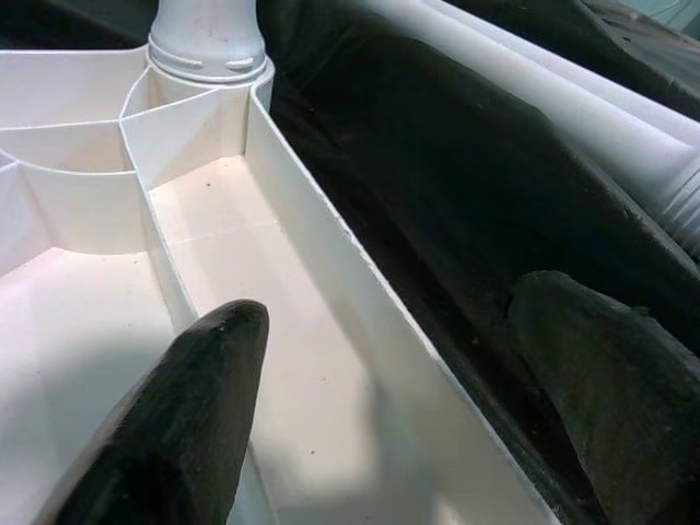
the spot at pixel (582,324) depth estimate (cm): 8.1
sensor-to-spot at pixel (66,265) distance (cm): 20.8
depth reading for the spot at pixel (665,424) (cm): 6.0
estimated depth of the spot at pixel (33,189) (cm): 19.3
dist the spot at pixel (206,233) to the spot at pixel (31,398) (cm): 10.6
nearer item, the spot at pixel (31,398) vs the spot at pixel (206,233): spot at pixel (31,398)
